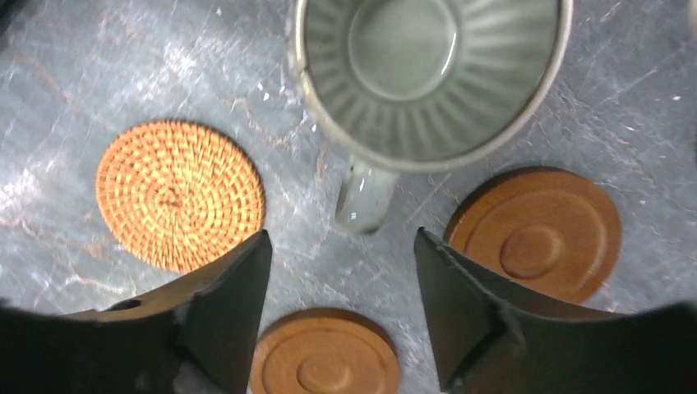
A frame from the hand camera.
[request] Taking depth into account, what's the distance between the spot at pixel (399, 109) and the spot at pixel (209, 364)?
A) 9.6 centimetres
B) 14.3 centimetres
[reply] B
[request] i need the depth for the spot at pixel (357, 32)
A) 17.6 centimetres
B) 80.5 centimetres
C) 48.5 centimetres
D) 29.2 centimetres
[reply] A
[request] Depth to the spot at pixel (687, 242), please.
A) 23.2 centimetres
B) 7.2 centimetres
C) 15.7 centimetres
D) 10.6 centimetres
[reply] A
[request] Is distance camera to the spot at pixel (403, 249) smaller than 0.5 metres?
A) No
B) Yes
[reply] B
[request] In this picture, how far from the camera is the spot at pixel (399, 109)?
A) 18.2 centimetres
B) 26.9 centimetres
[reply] A
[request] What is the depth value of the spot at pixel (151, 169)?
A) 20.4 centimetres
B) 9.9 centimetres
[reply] A
